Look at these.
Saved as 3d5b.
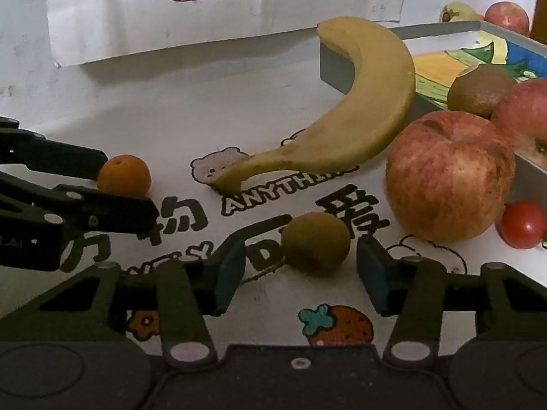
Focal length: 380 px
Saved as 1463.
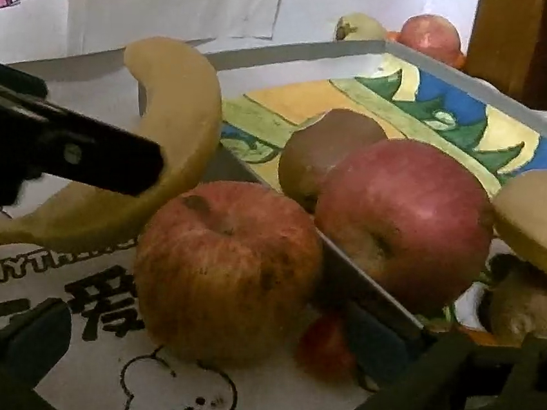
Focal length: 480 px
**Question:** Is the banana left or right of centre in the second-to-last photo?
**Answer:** Right

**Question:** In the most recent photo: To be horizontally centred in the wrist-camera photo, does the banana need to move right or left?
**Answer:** Right

